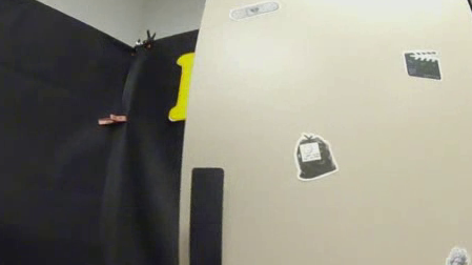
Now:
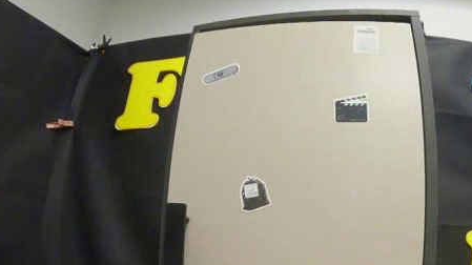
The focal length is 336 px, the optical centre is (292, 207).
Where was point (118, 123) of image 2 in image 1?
[171, 115]
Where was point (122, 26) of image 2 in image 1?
[165, 21]
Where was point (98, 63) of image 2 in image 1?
[145, 58]
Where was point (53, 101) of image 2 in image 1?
[103, 98]
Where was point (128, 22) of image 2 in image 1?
[171, 17]
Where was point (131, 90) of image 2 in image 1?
[182, 82]
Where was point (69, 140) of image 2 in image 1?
[123, 135]
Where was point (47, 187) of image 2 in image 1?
[104, 183]
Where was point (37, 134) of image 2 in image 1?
[89, 130]
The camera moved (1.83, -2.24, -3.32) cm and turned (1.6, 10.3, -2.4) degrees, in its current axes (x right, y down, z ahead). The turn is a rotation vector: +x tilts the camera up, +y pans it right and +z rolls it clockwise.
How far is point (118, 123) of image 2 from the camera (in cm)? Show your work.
In image 1: (171, 115)
Lens distortion: too large to triangulate
Estimated depth ≈ 97.4 cm
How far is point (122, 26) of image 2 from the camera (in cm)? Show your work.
In image 1: (165, 21)
Lens distortion: too large to triangulate
Estimated depth ≈ 119.2 cm
